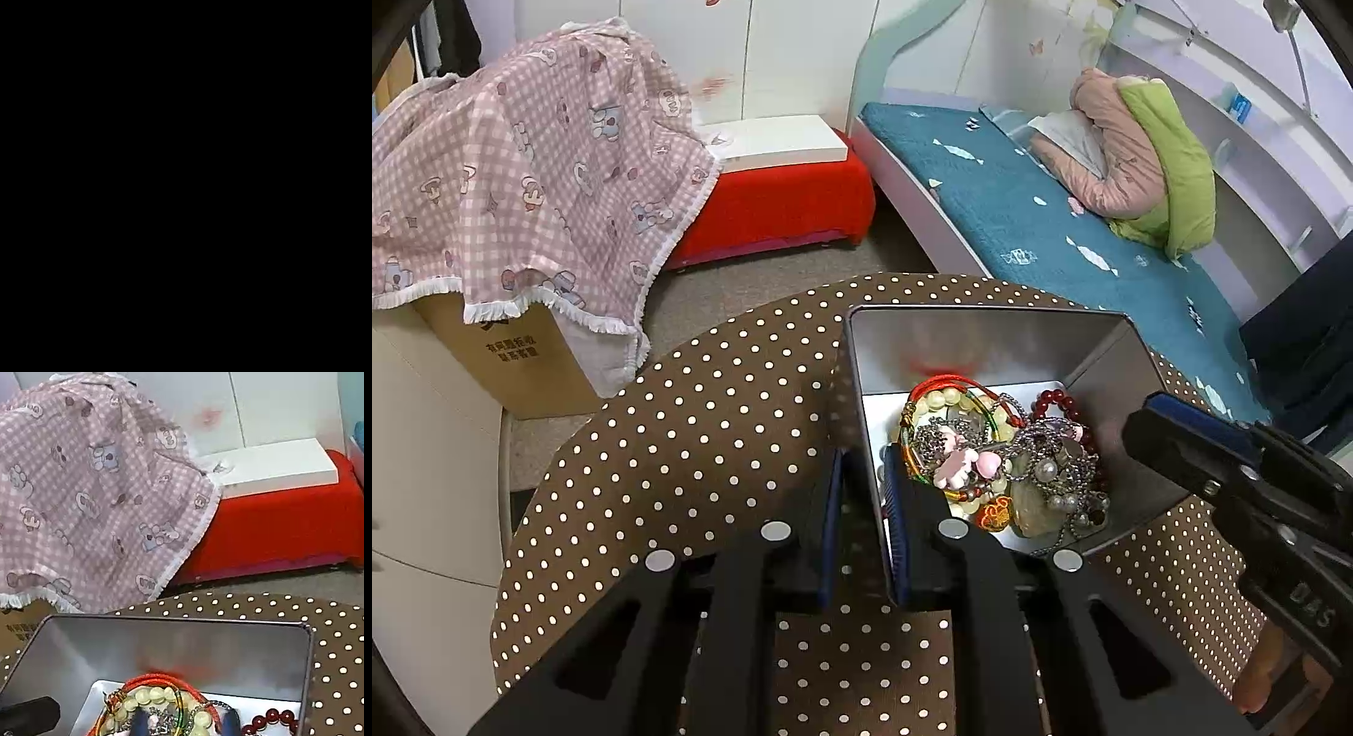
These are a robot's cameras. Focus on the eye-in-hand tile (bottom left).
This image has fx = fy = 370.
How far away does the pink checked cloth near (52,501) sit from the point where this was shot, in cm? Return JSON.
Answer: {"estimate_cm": 77.2}
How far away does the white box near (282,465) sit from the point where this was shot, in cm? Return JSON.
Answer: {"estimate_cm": 112.4}
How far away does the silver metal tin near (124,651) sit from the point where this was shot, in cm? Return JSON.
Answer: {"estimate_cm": 20.0}
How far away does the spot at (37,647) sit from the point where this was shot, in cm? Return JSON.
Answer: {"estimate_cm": 18.8}
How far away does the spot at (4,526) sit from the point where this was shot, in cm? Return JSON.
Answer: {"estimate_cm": 66.1}
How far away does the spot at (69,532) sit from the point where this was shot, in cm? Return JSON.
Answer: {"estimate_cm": 81.2}
